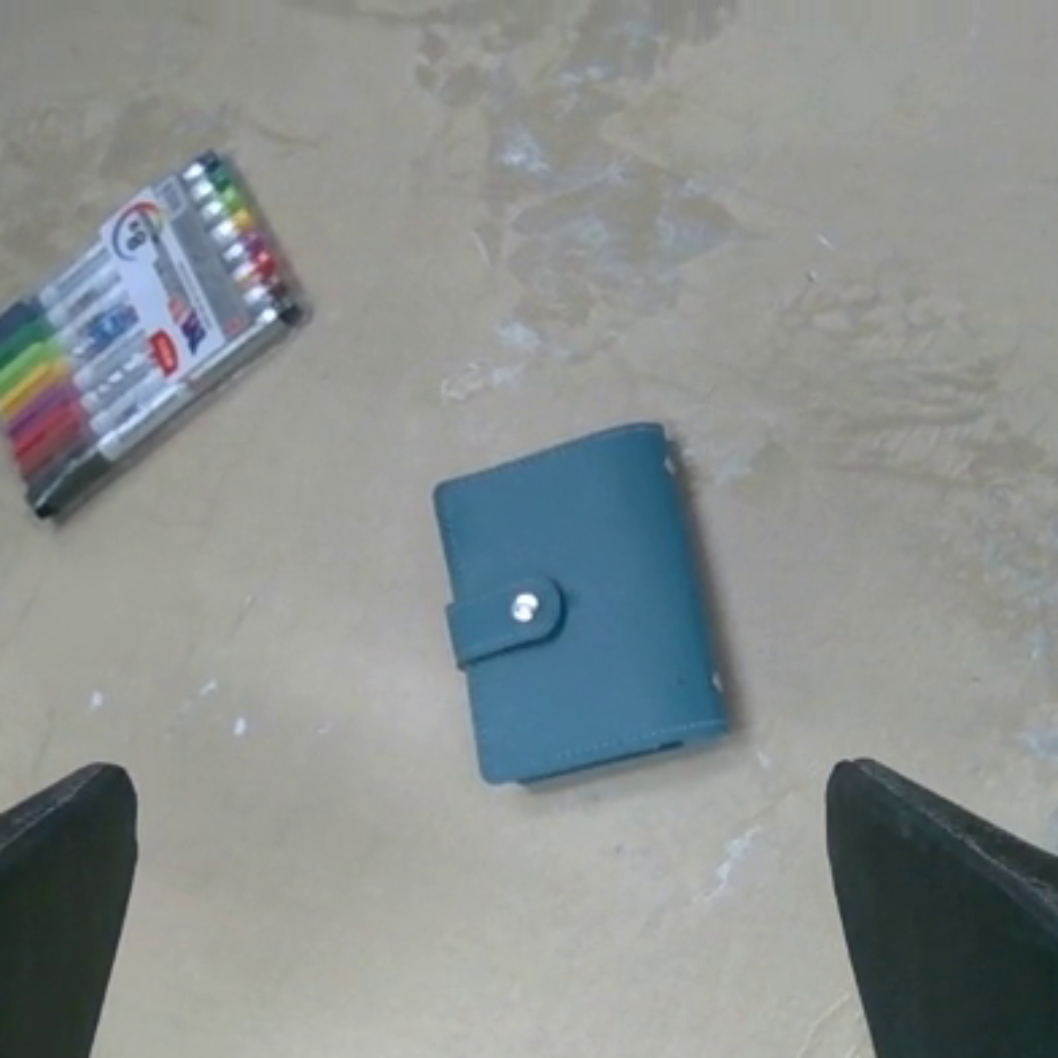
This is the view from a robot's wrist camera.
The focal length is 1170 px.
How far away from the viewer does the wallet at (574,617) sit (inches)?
14.4 inches
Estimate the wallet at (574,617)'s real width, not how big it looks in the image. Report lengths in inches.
3.2 inches
